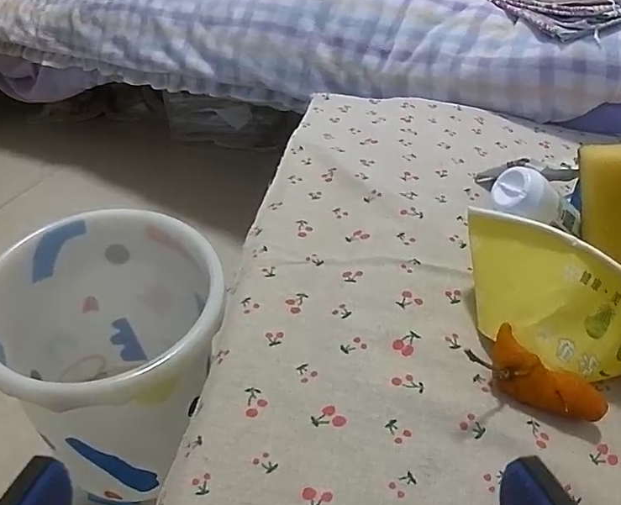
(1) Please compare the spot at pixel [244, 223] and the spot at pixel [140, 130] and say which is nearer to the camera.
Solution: The spot at pixel [244, 223]
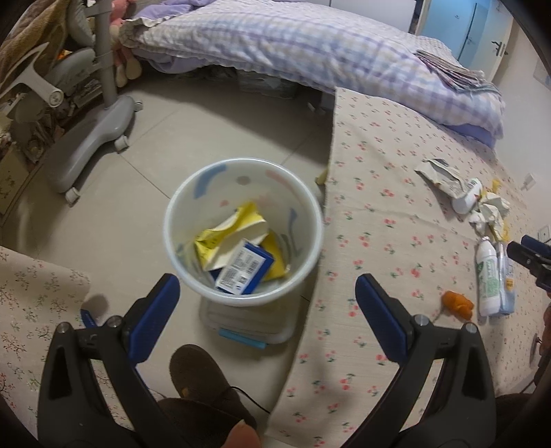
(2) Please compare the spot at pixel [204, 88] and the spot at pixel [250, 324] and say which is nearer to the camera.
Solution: The spot at pixel [250, 324]
